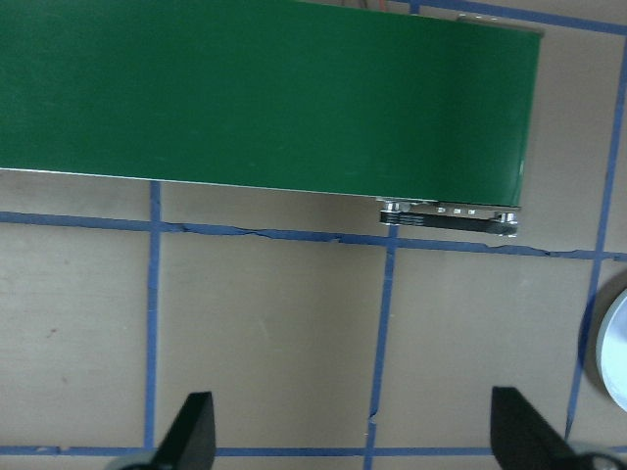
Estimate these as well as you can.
Q1. Can you tell how far the conveyor belt @ (264, 87) is from the camera? In metres, please.
A1. 0.370 m

Q2. What is the Euclidean distance between point (502, 74) and the conveyor belt @ (264, 87)? In metres, please.
A2. 0.206 m

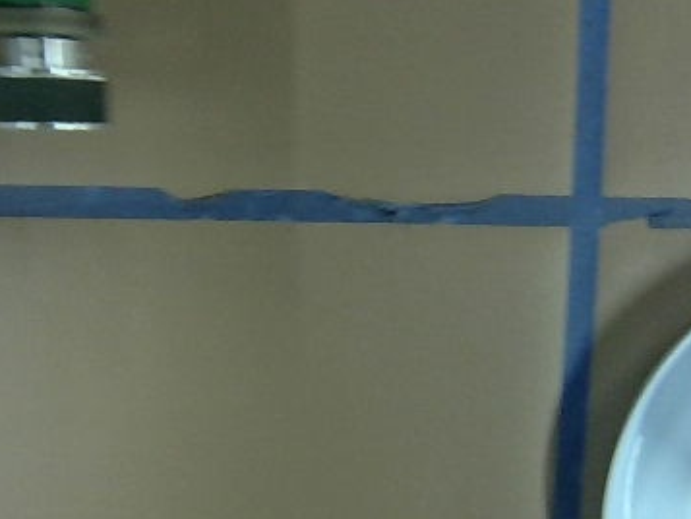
Q3. Can you tell how far point (186, 202) is from the camera? In metres, please.
A3. 0.297 m

Q4. What is the Euclidean distance between point (417, 84) and point (264, 237)? In metres, please.
A4. 0.071 m

